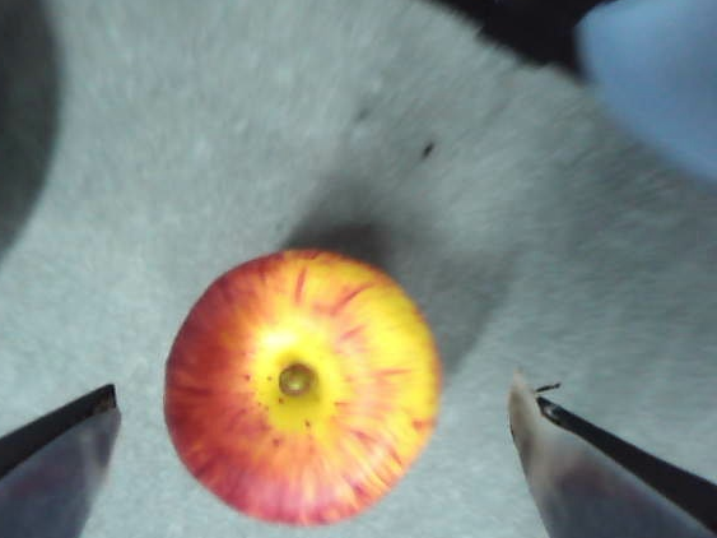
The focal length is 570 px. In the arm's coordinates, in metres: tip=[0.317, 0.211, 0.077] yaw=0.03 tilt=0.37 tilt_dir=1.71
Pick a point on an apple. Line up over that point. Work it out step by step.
Apple: at (301, 384)
Where the gripper would land: (319, 401)
Offset right in the picture ≈ -0.005 m
Offset up in the picture ≈ 0.004 m
Picture right, in the arm's axes = (cos(yaw), sin(yaw)) = (cos(0.03), sin(0.03)) = (1.000, 0.030)
Picture up, in the arm's axes = (-sin(yaw), cos(yaw)) = (-0.030, 1.000)
Move = offset right × picture right + offset up × picture up = -0.005 × (1.000, 0.030) + 0.004 × (-0.030, 1.000) = (-0.005, 0.004) m
New position = tip + move = (0.317, 0.211) + (-0.005, 0.004) = (0.312, 0.215) m
Length of the move = √((-0.005)² + 0.004²) = 0.006 m
Lined up to begin with (within 0.02 m)? 0.006 < 0.02, so yes
